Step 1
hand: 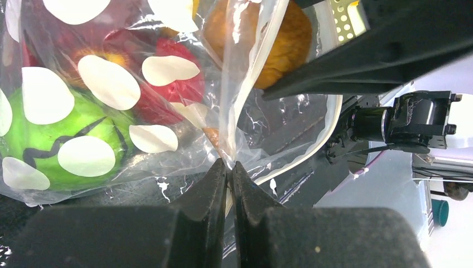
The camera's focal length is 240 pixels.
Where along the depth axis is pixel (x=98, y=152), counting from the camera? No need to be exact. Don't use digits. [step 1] one hundred thirty-eight millimetres
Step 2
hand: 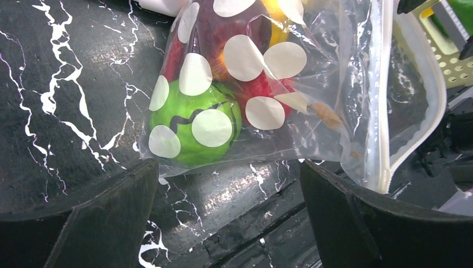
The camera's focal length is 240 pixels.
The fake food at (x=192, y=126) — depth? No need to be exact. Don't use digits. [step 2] one hundred seventy-nine millimetres
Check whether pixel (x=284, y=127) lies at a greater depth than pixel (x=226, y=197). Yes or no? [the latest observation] no
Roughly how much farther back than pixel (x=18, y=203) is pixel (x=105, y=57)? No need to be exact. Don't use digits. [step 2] forty-three millimetres
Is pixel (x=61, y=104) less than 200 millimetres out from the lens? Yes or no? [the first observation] yes
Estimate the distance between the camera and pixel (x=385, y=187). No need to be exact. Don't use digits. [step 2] one hundred thirty-five millimetres
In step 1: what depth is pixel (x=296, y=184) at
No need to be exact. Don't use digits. three hundred seventy-nine millimetres
